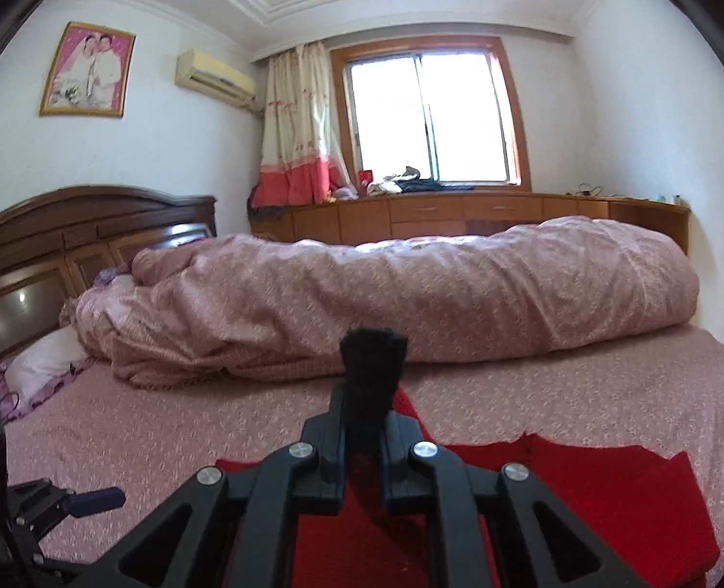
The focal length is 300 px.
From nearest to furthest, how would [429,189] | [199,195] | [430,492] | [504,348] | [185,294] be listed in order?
[430,492] < [504,348] < [185,294] < [199,195] < [429,189]

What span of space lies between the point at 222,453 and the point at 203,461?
0.025m

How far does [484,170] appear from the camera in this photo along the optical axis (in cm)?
230.9

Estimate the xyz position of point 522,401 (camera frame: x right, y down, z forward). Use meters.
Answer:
(0.190, 0.123, 0.296)

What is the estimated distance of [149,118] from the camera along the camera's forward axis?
3.997 feet

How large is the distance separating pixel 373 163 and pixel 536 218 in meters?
1.493

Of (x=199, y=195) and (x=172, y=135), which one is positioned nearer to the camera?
(x=172, y=135)

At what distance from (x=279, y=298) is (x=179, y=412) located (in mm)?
229

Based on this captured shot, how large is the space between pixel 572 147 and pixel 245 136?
285.6 centimetres

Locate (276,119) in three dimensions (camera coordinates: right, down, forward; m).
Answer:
(-0.755, -1.589, 2.276)

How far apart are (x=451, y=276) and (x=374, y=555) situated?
0.333 m

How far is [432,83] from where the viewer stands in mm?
2189

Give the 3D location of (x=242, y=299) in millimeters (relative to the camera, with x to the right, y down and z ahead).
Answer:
(-178, 6, 419)

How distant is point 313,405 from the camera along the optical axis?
0.353 metres

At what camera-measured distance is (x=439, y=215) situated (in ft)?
6.591

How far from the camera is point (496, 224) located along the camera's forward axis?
6.225 ft

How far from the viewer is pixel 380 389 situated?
0.079 m

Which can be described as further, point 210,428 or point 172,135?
point 172,135

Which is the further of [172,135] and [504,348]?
[172,135]

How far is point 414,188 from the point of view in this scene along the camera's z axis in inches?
85.40

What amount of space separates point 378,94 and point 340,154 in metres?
0.758

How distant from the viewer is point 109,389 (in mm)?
407

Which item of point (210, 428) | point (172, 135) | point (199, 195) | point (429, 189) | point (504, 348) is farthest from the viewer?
point (429, 189)
